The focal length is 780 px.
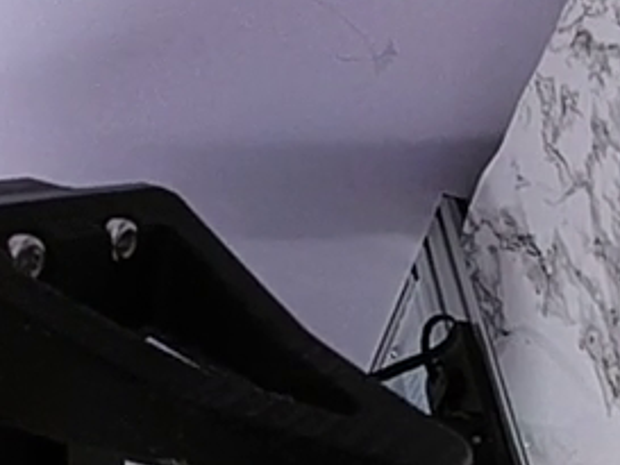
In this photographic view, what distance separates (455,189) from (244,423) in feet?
1.730

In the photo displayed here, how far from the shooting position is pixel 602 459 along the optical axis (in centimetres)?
32.6

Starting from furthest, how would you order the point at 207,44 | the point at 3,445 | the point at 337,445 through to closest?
the point at 207,44 → the point at 3,445 → the point at 337,445

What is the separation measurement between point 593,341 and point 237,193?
12.47 inches

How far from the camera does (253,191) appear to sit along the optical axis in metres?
0.592

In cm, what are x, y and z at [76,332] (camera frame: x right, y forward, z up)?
(-2.7, 8.8, -1.1)

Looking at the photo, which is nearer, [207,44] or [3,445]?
[3,445]

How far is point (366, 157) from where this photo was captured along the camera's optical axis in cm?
57.6

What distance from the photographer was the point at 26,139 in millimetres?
551

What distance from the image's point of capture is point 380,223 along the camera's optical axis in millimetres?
617

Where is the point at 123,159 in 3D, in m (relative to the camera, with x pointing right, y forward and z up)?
(-0.138, 0.568, 0.055)

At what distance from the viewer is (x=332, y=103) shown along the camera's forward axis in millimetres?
547

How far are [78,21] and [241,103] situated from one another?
0.417 feet

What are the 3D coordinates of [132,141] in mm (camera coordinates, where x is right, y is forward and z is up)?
(-129, 559, 67)

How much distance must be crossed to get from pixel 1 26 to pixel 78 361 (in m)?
0.471

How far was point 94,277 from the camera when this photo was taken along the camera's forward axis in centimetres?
11.7

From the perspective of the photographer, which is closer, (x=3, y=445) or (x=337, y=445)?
(x=337, y=445)

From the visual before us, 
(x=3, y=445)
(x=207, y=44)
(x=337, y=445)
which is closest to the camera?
(x=337, y=445)

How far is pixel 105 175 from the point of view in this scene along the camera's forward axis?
57.6 cm

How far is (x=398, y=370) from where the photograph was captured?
51.2 cm

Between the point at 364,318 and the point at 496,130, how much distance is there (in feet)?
0.703

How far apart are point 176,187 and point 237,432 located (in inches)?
20.19
